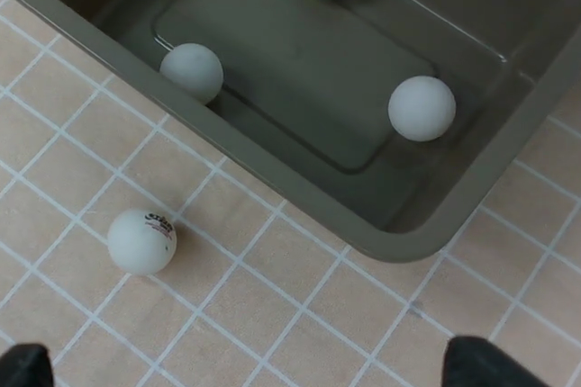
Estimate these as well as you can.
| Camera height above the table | 47.6 cm. |
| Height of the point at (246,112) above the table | 0.0 cm. |
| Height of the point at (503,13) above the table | 2.7 cm. |
